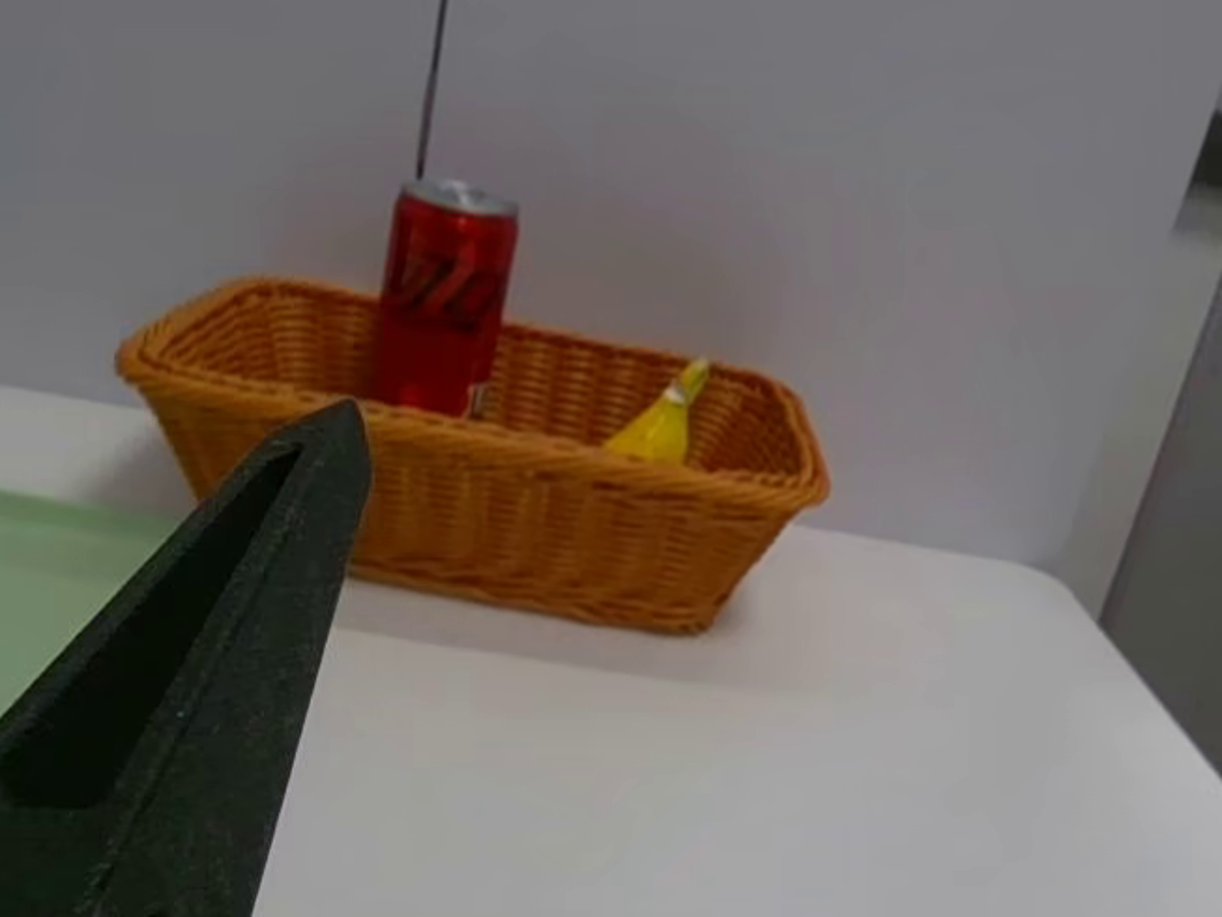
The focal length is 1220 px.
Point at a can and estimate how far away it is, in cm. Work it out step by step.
Position in the image: (459, 223)
Opposite edges: (385, 286), (501, 306)
Span in the image = √((501 − 385)² + (306 − 286)²) = 118 px
Actual span ≈ 5.2 cm
Distance = focal length × actual span ÷ span in the image = 1220 × 5.2 ÷ 118 = 53.8 cm
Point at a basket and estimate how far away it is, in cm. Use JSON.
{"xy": [526, 523], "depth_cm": 50.2}
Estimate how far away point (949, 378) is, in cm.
68.0
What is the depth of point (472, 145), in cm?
61.7
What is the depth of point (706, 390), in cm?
63.4
